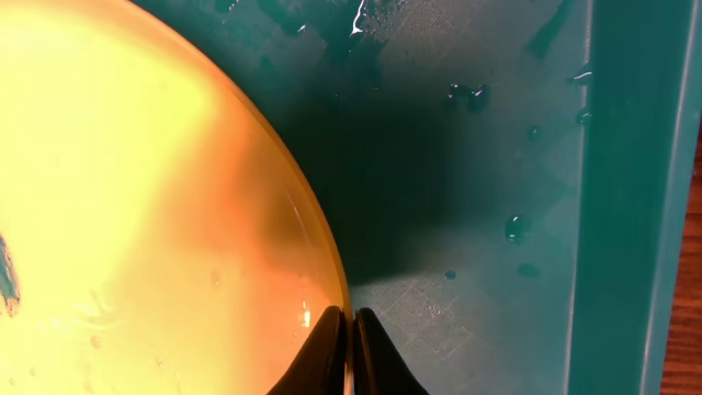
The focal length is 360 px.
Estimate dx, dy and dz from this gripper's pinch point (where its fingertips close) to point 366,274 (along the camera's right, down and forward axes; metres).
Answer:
(0.006, -0.010, 0.016)

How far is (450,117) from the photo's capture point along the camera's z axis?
9.7 cm

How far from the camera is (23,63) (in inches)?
3.89

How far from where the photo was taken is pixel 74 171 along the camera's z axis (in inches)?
4.19

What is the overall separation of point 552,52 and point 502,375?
3.87 inches

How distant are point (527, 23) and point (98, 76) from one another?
4.55 inches

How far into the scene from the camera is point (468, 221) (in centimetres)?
10.3

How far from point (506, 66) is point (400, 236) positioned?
54 millimetres

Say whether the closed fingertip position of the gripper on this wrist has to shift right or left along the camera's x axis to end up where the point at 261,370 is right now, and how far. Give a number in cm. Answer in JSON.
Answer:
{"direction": "left", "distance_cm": 2.8}

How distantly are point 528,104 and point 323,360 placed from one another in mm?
81

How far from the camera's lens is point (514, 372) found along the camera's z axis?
0.114 m

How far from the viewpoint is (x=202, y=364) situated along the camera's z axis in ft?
0.385

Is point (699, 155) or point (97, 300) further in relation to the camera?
point (97, 300)

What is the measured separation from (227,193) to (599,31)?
0.106m

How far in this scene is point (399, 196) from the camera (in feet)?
0.340

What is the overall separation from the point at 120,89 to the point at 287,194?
5.5cm

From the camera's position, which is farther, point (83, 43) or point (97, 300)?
point (97, 300)

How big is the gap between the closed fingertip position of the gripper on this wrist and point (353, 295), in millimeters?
19

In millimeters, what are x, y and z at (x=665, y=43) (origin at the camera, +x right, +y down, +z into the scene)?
(70, -34, 78)

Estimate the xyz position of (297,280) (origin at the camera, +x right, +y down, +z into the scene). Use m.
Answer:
(-0.015, 0.026, 0.108)

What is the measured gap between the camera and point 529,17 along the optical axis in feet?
0.290

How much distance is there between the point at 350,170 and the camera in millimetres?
103

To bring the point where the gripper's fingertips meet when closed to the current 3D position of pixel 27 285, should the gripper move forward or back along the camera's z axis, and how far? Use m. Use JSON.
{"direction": "forward", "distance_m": 0.024}

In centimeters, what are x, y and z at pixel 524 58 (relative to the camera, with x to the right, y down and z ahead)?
(4.6, -3.5, 9.1)
